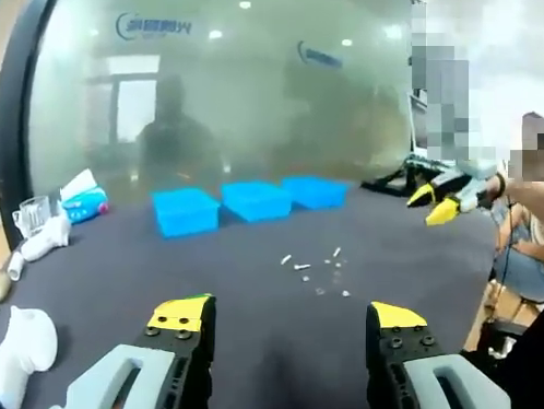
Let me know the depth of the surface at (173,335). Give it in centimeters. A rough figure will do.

7

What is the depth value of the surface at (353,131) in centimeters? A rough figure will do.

97

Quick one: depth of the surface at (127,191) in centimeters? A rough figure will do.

58

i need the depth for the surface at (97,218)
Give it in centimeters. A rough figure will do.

47

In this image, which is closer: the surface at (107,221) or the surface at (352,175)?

surface at (107,221)

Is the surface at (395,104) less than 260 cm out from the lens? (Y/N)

Y

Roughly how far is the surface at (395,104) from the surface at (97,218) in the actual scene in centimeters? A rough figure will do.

144

